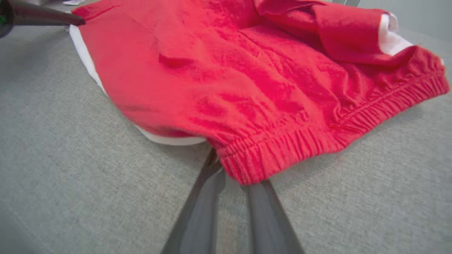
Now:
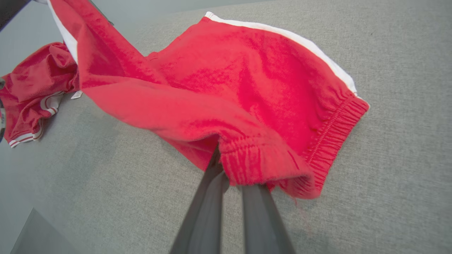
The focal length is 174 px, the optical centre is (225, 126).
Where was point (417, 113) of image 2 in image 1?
out of view
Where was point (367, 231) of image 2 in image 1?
out of view
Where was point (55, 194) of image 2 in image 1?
out of view
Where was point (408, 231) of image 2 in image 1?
out of view
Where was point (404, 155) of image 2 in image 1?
out of view
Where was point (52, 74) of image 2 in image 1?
out of view
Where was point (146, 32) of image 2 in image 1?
out of view
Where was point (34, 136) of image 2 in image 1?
out of view
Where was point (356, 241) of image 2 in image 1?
out of view
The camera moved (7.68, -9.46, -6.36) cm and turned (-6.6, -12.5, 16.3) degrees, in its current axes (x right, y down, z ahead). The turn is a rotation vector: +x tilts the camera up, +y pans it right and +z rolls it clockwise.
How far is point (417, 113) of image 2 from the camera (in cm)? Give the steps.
Match in image 1: out of view, so can't triangulate
Depth ≈ 15.1 cm
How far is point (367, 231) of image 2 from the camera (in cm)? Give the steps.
Match in image 1: out of view, so can't triangulate
Depth ≈ 13.0 cm
